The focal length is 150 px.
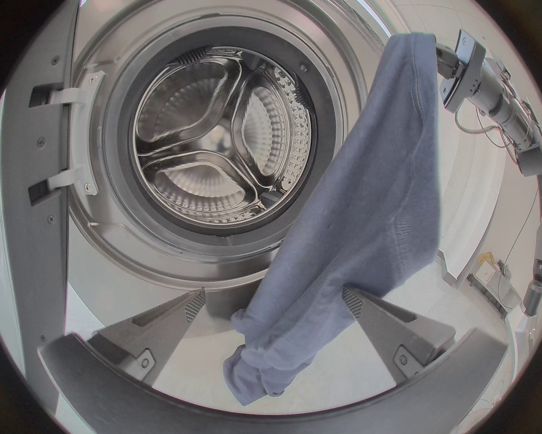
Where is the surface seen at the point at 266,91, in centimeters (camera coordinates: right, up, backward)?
(-1.4, 39.0, -37.2)

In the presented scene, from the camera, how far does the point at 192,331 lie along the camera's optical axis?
0.279m

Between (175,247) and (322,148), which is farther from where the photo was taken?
(322,148)

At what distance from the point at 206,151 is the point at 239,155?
97 millimetres

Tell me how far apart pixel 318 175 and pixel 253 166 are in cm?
27.3

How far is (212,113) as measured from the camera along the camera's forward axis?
0.327 m

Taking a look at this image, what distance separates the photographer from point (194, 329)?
0.276 metres

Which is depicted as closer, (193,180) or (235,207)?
(193,180)

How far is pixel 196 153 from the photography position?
36.6cm

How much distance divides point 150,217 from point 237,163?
0.332 meters

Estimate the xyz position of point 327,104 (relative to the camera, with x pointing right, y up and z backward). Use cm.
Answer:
(8.4, 16.5, -17.5)

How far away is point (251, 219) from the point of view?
11.47 inches

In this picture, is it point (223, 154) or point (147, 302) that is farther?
point (223, 154)

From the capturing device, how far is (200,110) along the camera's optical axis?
316 mm

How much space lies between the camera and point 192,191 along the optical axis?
0.428 meters

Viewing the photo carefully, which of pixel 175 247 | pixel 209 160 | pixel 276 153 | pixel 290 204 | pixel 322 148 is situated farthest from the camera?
pixel 276 153

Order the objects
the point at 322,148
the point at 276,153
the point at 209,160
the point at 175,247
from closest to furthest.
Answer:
the point at 175,247 → the point at 322,148 → the point at 209,160 → the point at 276,153

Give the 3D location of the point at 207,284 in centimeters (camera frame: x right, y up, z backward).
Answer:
(-10.7, -11.4, -22.3)

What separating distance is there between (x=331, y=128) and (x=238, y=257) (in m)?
0.254

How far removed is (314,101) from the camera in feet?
0.628

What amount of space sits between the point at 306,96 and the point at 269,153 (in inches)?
11.76

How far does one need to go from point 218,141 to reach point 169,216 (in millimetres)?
276

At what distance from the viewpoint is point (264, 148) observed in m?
0.466
